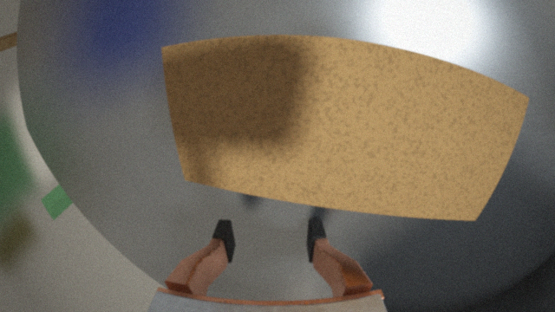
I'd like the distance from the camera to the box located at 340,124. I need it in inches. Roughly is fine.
3

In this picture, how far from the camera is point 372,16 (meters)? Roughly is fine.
0.07

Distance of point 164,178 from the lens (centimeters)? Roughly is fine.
15

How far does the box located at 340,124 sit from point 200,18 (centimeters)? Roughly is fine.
9

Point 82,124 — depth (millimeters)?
157

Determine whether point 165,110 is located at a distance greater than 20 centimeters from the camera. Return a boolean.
False

